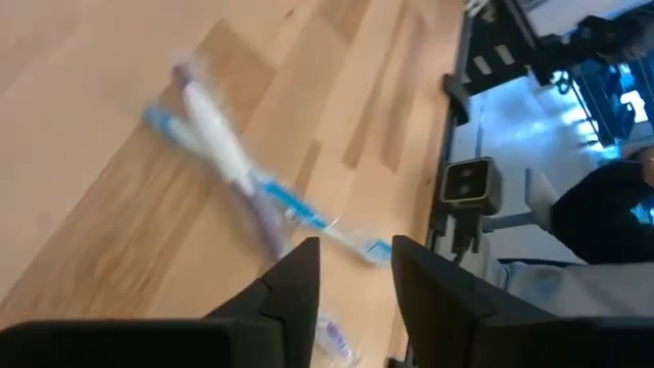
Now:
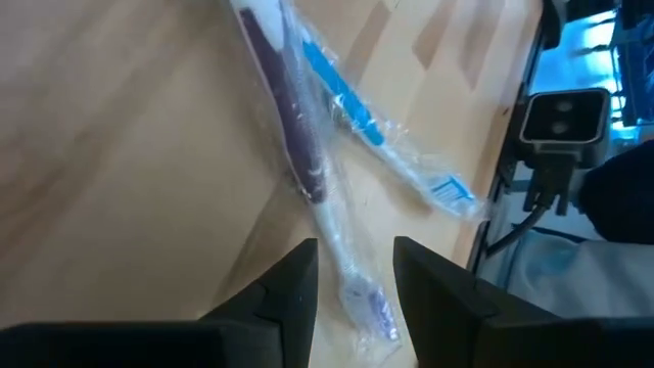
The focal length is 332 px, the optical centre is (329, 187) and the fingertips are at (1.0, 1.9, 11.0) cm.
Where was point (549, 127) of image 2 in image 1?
[458, 189]
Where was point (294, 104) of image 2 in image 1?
[264, 220]
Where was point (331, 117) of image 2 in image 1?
[288, 219]
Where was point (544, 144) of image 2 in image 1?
[457, 202]
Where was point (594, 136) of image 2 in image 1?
[484, 193]
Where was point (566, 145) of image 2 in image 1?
[471, 201]
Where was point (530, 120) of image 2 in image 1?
[447, 185]
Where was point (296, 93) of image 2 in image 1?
[263, 215]
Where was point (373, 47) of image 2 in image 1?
[312, 169]
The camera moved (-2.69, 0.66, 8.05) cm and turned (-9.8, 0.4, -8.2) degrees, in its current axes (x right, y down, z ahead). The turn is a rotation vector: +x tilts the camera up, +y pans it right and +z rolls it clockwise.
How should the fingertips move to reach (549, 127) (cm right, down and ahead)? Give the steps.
Same point in image 1: (458, 189)
Lens distortion: small
With the camera's turn undone = (458, 189) rotated by (9.8, -0.4, 8.2) degrees = (459, 150)
Parallax in x = 459 - 549 = -90 px
Pixels from centre = 459 - 329 = 130 px
Depth = (focal length * move right - pixels from centre * move ahead) / parallax = (332 * (-2.69) - 130 * 8.05) / (-90) = (-893.08 - 1046.5) / (-90) = -1939.58 / (-90) = 21.6 cm
Right of the camera: about 14.5 cm
Down from the camera: about -4.0 cm
Offset = (right, down, depth) - fingertips = (14.5, -4.0, 21.6) - (1.0, 1.9, 11.0) = (13.5, -5.9, 10.6) cm
If I closed now, would that point be between the fingertips? no
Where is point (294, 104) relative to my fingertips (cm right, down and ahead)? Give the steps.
Same point in image 1: (264, 220)
Lens distortion: small
With the camera's turn undone = (264, 220) rotated by (9.8, -0.4, 8.2) degrees = (262, 153)
Parallax in y = 153 - 104 = 49 px
Pixels from centre = 153 - 187 = -34 px
Depth = (focal length * move down - pixels from centre * move ahead) / parallax = (332 * 0.66 - (-34) * 8.05) / 49 = (219.12 - (-273.7)) / 49 = 492.82 / 49 = 10.1 cm
Right of the camera = (x - centre x) * depth / focal length = (294 - 329) * 10.1 / 332 = -1.1 cm
Down from the camera = (y - centre y) * depth / focal length = (104 - 187) * 10.1 / 332 = -2.5 cm
Offset = (right, down, depth) - fingertips = (-1.1, -2.5, 10.1) - (1.0, 1.9, 11.0) = (-2.1, -4.4, -0.9) cm
If I closed now, would that point be between the fingertips? no
